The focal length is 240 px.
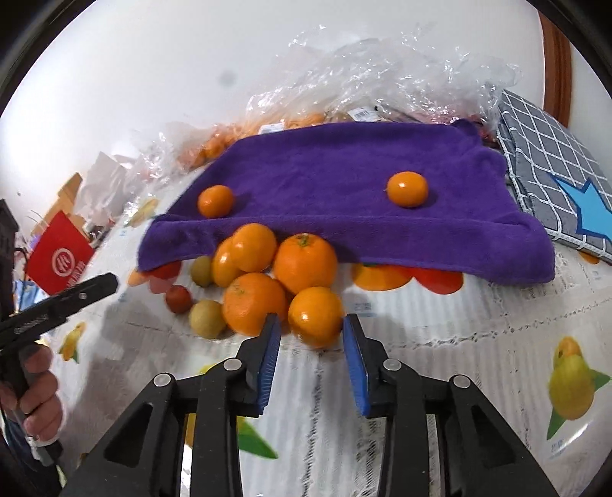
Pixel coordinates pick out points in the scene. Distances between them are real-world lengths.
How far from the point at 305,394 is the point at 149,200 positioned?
0.40 m

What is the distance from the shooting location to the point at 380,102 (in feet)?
0.94

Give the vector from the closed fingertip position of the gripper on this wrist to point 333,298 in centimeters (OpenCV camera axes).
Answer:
(1.0, -1.7, -1.4)

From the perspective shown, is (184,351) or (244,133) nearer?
(184,351)

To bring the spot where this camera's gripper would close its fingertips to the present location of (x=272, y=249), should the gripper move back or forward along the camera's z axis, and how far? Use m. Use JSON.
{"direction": "forward", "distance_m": 0.020}

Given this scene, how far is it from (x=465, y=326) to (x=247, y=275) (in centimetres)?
14.1

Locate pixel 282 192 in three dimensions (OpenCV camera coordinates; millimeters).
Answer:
(-31, -72, 248)

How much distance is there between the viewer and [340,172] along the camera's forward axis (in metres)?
0.25

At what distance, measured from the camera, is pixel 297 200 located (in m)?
0.23

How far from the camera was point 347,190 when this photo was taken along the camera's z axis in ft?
0.74

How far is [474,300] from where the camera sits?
0.13 m

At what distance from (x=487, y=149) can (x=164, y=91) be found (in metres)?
0.63

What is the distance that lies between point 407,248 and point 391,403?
0.11 metres

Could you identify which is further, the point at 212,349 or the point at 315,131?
the point at 315,131

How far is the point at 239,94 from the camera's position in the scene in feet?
1.27

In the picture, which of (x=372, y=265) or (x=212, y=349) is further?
(x=372, y=265)

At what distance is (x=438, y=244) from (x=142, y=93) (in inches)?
27.15

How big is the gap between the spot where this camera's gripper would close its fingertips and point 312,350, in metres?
0.02

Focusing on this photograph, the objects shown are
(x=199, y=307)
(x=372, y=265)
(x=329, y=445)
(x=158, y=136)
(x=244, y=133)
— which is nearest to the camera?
(x=329, y=445)

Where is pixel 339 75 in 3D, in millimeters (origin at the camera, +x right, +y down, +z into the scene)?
(50, -322, 318)

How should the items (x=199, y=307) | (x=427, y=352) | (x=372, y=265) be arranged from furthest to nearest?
(x=372, y=265) → (x=199, y=307) → (x=427, y=352)

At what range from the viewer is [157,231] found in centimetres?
20.2

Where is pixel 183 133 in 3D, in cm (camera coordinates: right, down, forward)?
(-23.8, -23.5, 34.8)

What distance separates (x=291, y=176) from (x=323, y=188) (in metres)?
0.06

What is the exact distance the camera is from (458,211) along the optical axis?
7.04 inches

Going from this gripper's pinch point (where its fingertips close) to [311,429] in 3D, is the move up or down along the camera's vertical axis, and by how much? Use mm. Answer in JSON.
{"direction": "down", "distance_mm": 55}

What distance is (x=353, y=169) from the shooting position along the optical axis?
252 millimetres
